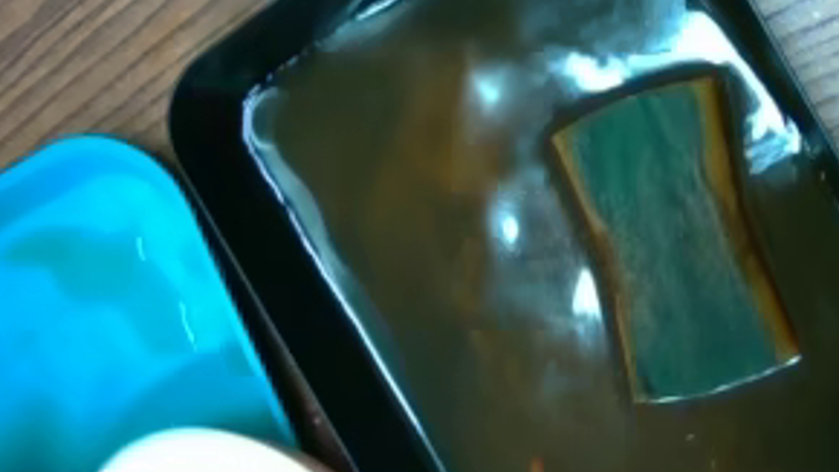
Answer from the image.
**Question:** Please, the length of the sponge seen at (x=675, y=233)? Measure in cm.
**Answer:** The object referred to as the sponge seen at (x=675, y=233) is roughly 10.4 centimetres long.

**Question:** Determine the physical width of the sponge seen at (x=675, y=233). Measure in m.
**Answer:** A gripper closing on the sponge seen at (x=675, y=233) needs an opening of about 0.048 metres.

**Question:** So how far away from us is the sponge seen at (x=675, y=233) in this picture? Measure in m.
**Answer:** The range from the camera to the sponge seen at (x=675, y=233) is 0.316 metres.

